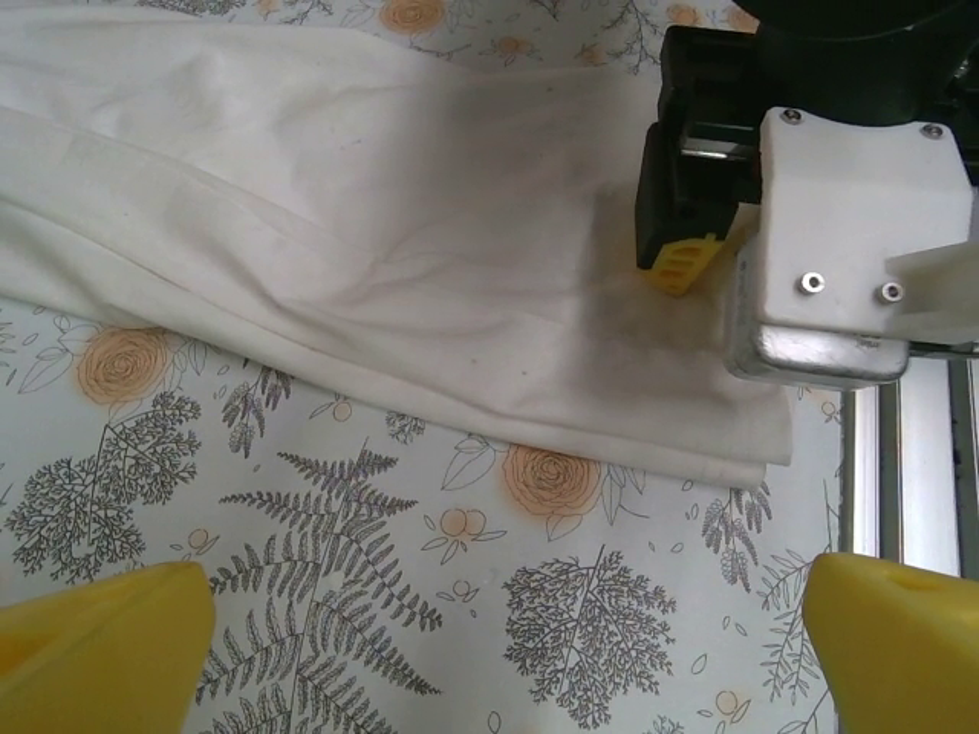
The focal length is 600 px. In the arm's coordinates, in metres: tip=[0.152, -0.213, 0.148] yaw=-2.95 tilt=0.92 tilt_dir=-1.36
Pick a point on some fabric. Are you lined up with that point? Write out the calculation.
Fabric: at (395, 225)
Spot straight below the gripper: (517, 631)
Error right in the picture ~ -0.054 m
Error up in the picture ~ 0.182 m
Picture right, in the arm's axes = (cos(yaw), sin(yaw)) = (cos(-2.95), sin(-2.95)) = (-0.982, -0.190)
Picture up, in the arm's axes = (-sin(yaw), cos(yaw)) = (0.190, -0.982)
Move = error right * picture right + error up * picture up = -0.054 * (-0.982, -0.190) + 0.182 * (0.190, -0.982) = (0.088, -0.168) m
New position = tip + move = (0.152, -0.213) + (0.088, -0.168) = (0.240, -0.381) m
Distance to move = sqrt(0.088**2 + (-0.168)**2) = 0.190 m
Lined up (within 0.02 m)? 0.190 >= 0.02, so no
